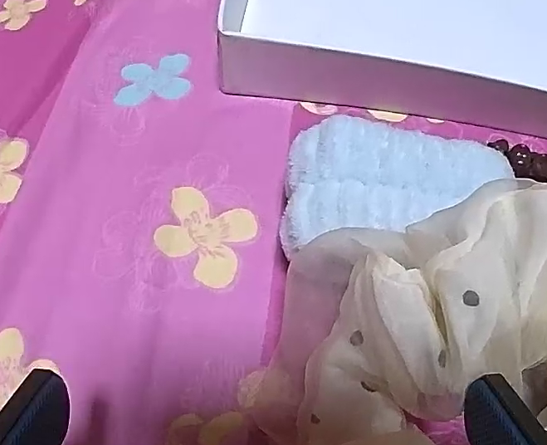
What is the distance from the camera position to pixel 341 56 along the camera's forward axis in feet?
0.651

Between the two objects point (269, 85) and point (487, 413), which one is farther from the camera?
point (269, 85)

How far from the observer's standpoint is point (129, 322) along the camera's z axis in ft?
0.527

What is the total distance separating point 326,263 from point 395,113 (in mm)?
119

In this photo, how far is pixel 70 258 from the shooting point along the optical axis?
17.2 centimetres

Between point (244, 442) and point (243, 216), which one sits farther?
point (243, 216)

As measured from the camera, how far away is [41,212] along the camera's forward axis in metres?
0.182

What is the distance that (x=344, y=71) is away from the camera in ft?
0.675

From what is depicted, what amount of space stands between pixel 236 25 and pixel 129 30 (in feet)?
0.192

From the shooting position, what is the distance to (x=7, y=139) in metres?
0.203

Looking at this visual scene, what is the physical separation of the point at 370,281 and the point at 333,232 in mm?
20

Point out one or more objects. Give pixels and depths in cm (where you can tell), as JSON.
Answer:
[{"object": "white knitted band", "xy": [381, 184]}, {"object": "cream dotted scrunchie", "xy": [481, 317], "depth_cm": 10.8}]

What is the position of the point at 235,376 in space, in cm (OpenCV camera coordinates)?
(-1.2, 4.7, 15.3)

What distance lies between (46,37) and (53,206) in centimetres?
12.1

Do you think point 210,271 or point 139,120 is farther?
point 139,120

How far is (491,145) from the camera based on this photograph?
19.2 centimetres

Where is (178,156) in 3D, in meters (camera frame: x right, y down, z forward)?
(-0.038, -0.027, 0.201)

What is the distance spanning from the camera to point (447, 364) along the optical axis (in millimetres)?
108
